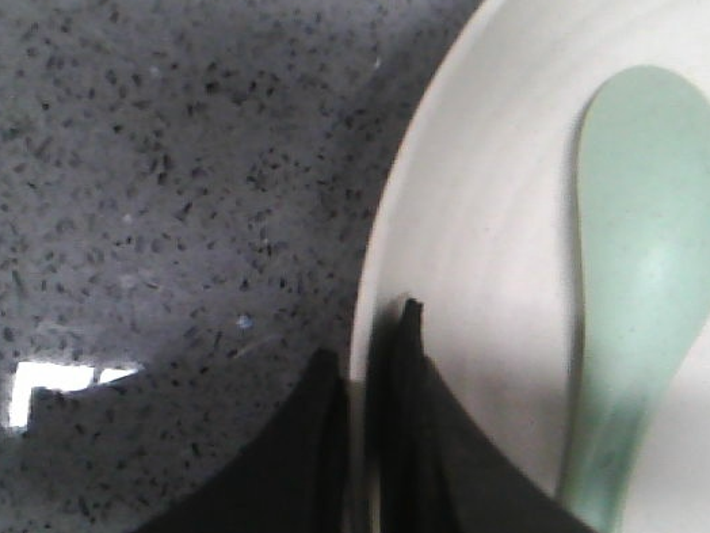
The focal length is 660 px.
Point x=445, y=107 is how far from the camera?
13.7cm from the camera.
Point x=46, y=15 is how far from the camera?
13.8cm from the camera.
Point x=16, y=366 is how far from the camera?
13.7cm from the camera.
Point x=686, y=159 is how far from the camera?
16.6cm from the camera.
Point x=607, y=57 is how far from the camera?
15.7cm from the camera.
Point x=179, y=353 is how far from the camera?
14.1cm from the camera.
